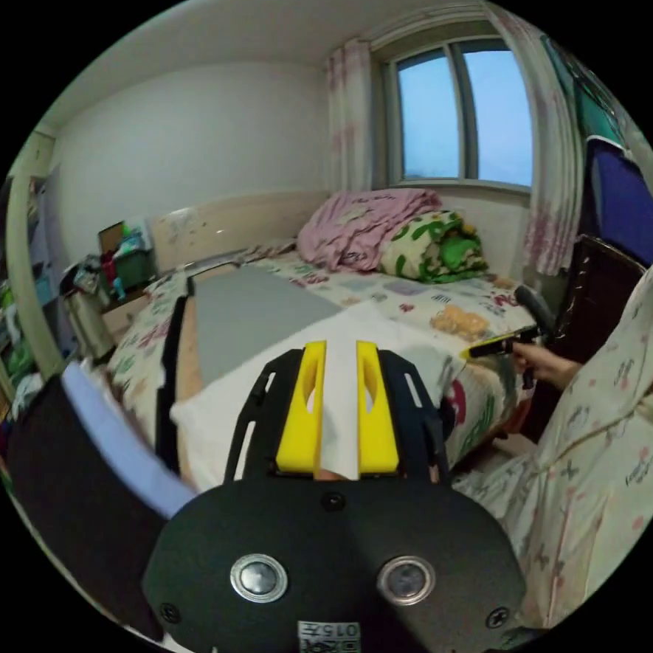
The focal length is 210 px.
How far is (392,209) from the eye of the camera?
1.278 m

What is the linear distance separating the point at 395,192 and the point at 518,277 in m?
1.153

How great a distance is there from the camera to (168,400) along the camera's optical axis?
44.7 centimetres

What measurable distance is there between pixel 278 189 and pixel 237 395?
112.92 inches

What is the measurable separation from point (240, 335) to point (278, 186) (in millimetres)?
2620

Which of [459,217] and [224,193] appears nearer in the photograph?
[459,217]

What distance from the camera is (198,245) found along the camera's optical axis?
2192 millimetres

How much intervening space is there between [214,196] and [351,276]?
2.228 meters

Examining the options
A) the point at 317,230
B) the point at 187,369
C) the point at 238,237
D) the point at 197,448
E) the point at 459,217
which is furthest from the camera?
the point at 238,237

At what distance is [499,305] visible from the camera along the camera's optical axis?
30.31 inches

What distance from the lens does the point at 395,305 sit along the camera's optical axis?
0.824 metres

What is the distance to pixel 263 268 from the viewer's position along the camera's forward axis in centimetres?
161.7

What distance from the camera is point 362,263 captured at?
4.120 ft

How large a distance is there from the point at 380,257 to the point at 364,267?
0.409 feet

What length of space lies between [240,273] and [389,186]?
196.0 centimetres

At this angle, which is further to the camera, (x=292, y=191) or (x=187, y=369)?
(x=292, y=191)

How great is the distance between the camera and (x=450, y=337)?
0.602 meters

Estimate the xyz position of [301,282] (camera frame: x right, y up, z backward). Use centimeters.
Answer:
(-14.6, 25.7, -118.3)

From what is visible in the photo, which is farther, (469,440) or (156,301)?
(156,301)

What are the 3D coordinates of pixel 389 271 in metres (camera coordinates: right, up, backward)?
(0.379, 0.337, -1.206)

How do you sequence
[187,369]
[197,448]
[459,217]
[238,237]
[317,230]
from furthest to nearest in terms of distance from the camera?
[238,237]
[317,230]
[459,217]
[187,369]
[197,448]

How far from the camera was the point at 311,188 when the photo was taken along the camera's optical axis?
2636mm

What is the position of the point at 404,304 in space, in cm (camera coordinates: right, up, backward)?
(33.0, 9.7, -83.6)
